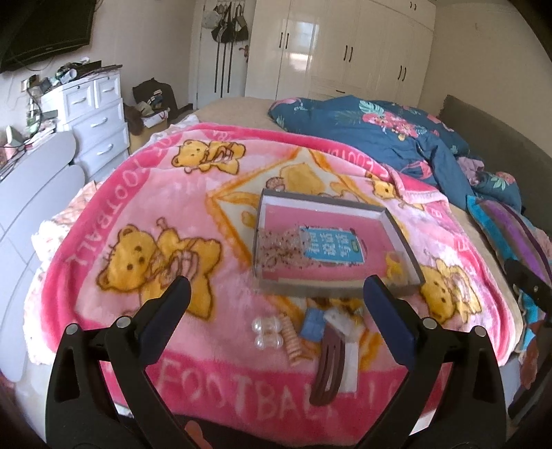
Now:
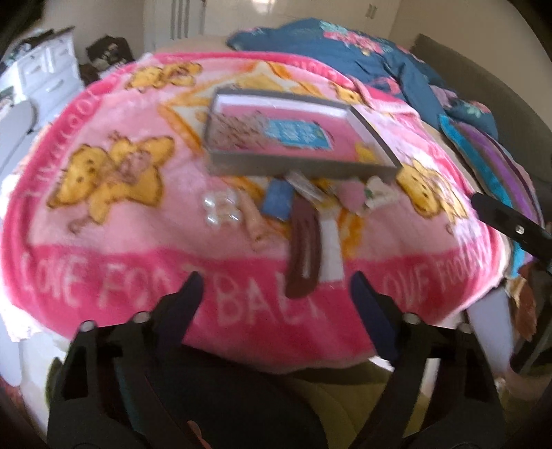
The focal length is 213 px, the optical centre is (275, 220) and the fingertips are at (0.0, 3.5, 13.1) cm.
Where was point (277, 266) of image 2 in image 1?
[306, 379]
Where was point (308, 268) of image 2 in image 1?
[330, 383]
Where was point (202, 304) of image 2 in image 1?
[246, 404]
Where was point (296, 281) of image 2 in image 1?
[320, 394]
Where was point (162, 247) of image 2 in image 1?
[215, 359]
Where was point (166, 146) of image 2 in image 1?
[214, 250]
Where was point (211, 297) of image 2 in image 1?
[253, 398]
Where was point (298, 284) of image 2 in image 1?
[321, 396]
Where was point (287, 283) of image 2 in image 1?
[312, 392]
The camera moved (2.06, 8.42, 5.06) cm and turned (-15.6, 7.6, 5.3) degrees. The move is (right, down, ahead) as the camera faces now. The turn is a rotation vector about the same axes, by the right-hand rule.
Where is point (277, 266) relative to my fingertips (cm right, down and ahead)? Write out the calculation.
In image 1: (306, 379)
Lens distortion: too large to triangulate
Depth ≈ 20.3 cm
Right of the camera = (x − centre x) × depth / focal length = (277 − 275) × 20.3 / 213 = 0.2 cm
Down from the camera = (y − centre y) × depth / focal length = (266 − 220) × 20.3 / 213 = 4.4 cm
Offset = (right, down, depth) − fingertips = (0.2, 4.4, 20.3) − (0.0, 3.5, 13.1) = (0.2, 0.9, 7.2) cm
Would the fingertips close on that exact spot? no
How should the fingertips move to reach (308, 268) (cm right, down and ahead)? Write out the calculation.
In image 1: (330, 383)
Lens distortion: too large to triangulate
Depth ≈ 19.1 cm
Right of the camera = (x − centre x) × depth / focal length = (308 − 275) × 19.1 / 213 = 3.0 cm
Down from the camera = (y − centre y) × depth / focal length = (268 − 220) × 19.1 / 213 = 4.3 cm
Offset = (right, down, depth) − fingertips = (3.0, 4.3, 19.1) − (0.0, 3.5, 13.1) = (3.0, 0.8, 6.0) cm
Would the fingertips close on that exact spot? no
